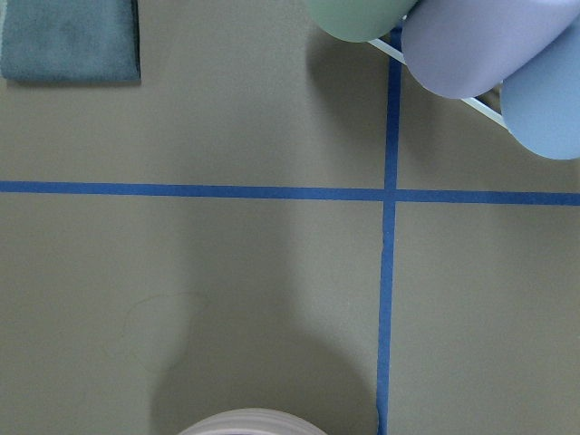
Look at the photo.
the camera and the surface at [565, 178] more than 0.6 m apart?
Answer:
Nope
